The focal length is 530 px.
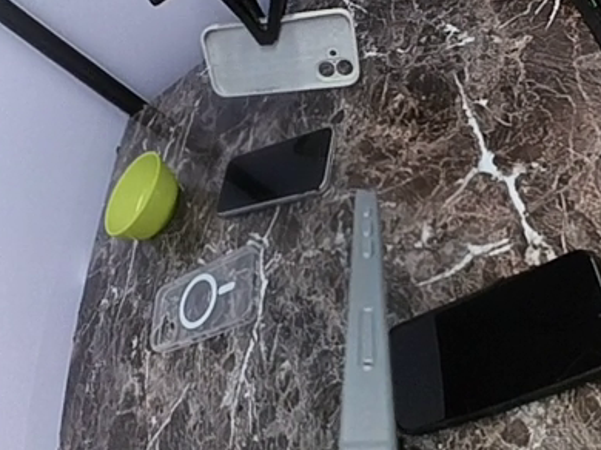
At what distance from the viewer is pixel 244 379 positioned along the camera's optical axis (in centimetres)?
42.8

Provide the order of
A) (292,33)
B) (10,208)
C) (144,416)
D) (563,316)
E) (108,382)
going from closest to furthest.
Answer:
(563,316) < (292,33) < (144,416) < (108,382) < (10,208)

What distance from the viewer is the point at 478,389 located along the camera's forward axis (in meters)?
0.279

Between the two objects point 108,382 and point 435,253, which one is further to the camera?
point 108,382

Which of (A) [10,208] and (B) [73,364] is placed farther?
(A) [10,208]

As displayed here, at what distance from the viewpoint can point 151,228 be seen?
60.8cm

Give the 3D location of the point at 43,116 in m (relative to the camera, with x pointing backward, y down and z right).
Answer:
(-0.809, -0.174, -0.435)

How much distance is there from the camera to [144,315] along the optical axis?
57.8 cm

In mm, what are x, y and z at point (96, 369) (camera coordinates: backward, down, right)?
(-604, 177, -252)

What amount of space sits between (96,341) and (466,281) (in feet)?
1.607

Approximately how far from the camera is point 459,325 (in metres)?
0.305

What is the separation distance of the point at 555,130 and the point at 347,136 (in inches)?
7.71

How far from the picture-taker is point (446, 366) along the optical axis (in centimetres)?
30.1

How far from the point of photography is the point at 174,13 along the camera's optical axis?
2.681ft

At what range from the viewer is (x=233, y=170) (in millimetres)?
560

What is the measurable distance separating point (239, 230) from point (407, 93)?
0.685 ft

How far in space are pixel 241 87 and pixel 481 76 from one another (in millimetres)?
238

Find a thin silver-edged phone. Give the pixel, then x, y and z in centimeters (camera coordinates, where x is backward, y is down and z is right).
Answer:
(278, 173), at (-50.8, -4.9, -2.2)
